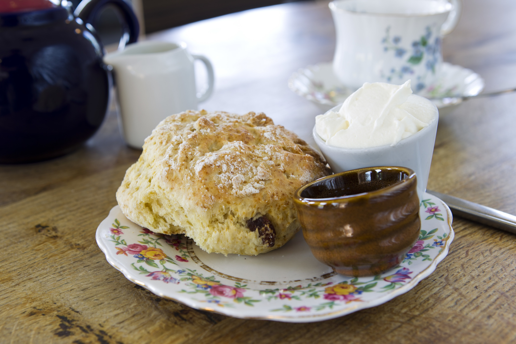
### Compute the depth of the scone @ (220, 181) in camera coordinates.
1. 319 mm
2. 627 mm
1

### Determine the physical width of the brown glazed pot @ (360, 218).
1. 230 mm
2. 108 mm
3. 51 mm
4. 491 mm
3

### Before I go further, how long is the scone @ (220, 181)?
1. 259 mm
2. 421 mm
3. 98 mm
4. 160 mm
3

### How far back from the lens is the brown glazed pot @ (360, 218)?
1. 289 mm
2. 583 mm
1

